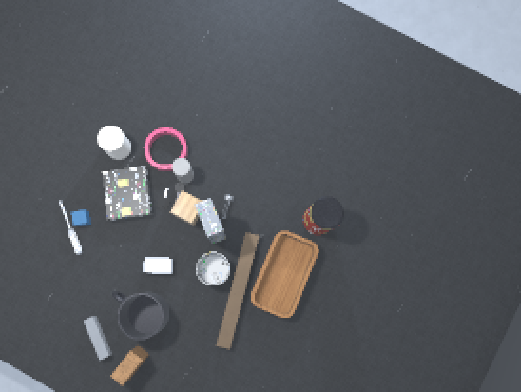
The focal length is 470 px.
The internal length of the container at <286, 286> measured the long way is 15.9 centimeters.
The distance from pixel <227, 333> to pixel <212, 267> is 14.6 centimeters.
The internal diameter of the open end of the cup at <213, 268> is 6.7 centimeters.
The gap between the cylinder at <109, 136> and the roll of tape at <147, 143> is 3.4 centimeters.
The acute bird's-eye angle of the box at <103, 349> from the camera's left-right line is 65°.
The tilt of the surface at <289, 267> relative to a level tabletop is 0°.
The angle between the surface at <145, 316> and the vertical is 90°.
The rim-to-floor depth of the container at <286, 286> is 3.1 centimeters.
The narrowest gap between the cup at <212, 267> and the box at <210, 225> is 2.1 centimeters.
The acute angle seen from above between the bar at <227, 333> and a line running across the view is 76°.
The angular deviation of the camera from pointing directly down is 11°.
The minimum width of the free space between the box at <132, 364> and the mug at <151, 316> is 2.5 centimeters.
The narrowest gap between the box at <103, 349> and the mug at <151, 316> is 5.9 centimeters.
